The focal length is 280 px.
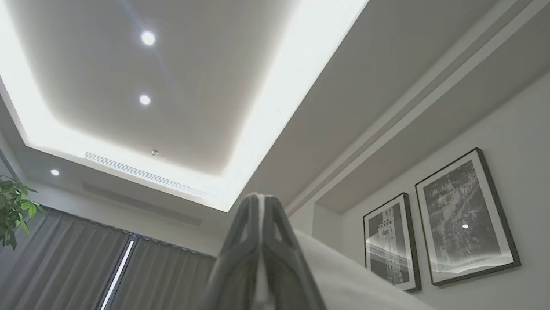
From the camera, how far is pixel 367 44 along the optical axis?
164.5cm

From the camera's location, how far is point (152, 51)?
80.95 inches

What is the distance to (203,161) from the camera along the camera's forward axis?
290.9 centimetres

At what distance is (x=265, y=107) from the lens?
2.285m

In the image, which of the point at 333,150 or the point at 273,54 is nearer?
the point at 273,54

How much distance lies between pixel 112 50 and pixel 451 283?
2.585 metres

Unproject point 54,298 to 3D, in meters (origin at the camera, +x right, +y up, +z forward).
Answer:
(-2.376, -1.529, 2.717)

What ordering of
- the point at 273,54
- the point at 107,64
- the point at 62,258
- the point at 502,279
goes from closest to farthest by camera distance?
1. the point at 502,279
2. the point at 273,54
3. the point at 107,64
4. the point at 62,258

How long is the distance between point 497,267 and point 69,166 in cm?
365.5

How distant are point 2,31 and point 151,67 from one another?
45.98 inches

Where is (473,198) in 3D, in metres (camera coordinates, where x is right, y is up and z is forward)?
(0.968, -0.215, 1.405)

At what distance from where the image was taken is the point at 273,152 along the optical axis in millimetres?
2374

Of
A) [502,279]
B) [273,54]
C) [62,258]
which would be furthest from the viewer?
[62,258]

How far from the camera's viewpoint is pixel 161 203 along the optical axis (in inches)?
129.47

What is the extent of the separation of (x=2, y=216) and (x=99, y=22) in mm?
1957

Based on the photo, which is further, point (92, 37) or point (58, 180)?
point (58, 180)

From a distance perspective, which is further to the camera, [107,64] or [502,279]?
[107,64]

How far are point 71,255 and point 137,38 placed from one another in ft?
8.601

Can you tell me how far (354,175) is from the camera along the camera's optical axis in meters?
2.106

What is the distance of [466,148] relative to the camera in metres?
1.590

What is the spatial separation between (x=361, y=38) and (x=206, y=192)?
2341 mm

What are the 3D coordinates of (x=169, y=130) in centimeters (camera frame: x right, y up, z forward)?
(-99.7, 23.2, 265.3)

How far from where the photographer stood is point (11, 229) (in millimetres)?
2348
